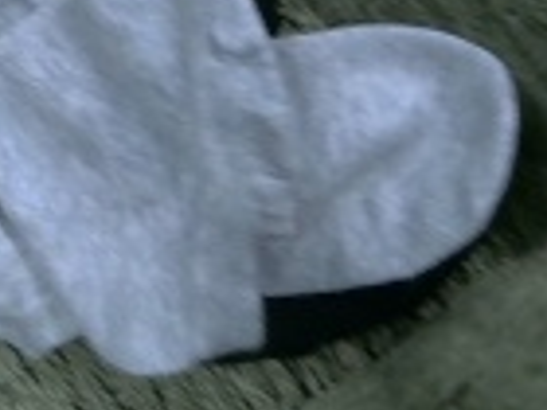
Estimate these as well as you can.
Q1. What distance is the surface at (279,302) from the camera at, in metres?
A1. 0.219 m

Q2. Checking: how far is the surface at (271,9) from the grey sock at (189,150), in metres?
A2. 0.061 m

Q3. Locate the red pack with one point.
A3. Not in frame

